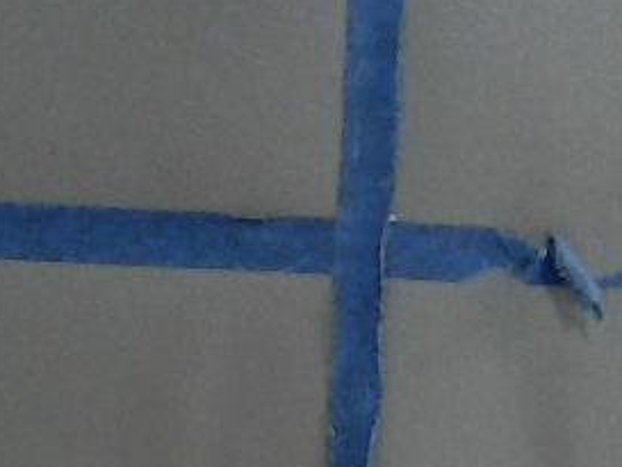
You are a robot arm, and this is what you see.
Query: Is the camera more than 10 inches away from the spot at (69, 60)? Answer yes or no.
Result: No
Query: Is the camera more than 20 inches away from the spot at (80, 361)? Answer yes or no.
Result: No
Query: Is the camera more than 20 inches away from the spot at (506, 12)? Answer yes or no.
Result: No
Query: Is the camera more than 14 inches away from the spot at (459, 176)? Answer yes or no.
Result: No
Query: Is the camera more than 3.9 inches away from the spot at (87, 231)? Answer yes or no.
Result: Yes
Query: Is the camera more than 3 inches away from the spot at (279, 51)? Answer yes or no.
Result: Yes
